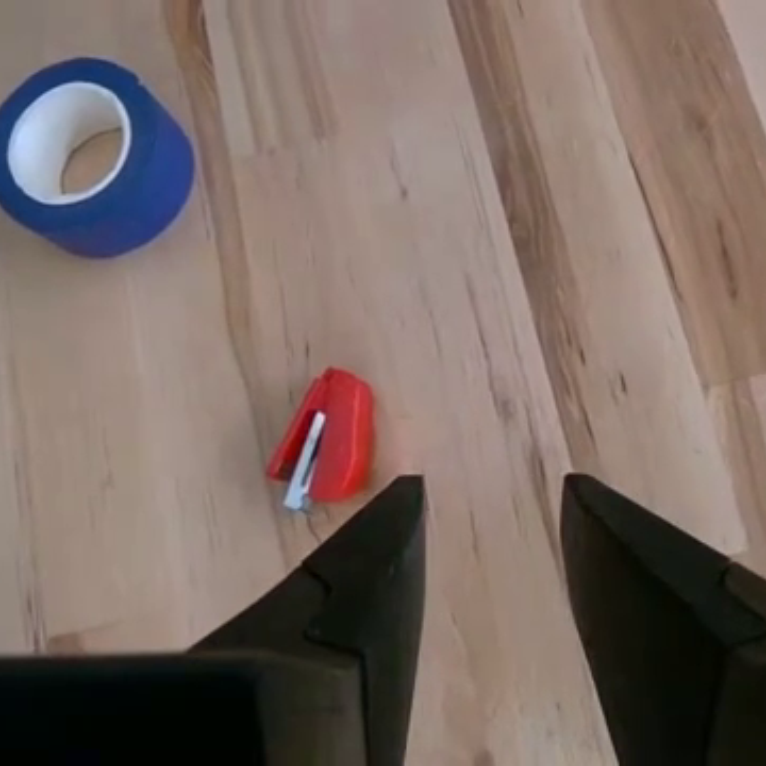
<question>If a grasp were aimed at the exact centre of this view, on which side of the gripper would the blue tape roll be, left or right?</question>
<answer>Left</answer>
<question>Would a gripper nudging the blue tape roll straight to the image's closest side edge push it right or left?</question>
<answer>Left</answer>
